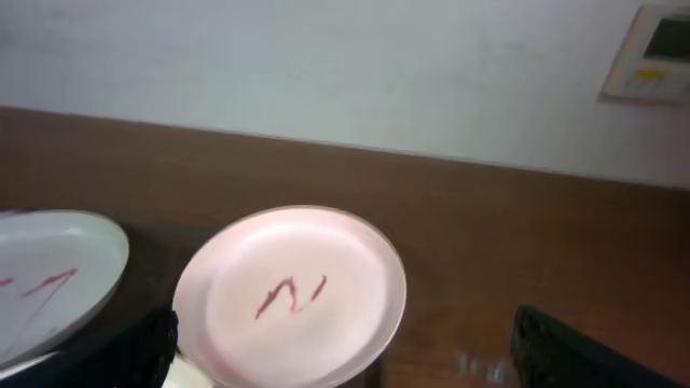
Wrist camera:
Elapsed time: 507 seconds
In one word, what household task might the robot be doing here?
Dishwashing

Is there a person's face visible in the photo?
No, there isn't.

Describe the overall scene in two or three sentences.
Pale dishes with reddish marks on them sit on a dark brown surface in front of a white wall. A pale device with a dark screen is on the wall at the upper right. Dark gripper parts show along the bottom edge of the slightly blurry view.

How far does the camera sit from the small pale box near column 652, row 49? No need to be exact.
20 inches

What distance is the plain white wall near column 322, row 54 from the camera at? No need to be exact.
22 inches

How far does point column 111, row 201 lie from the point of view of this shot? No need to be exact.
17 inches

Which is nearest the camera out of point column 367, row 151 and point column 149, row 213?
Point column 149, row 213

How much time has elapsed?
The elapsed time is 507 seconds.

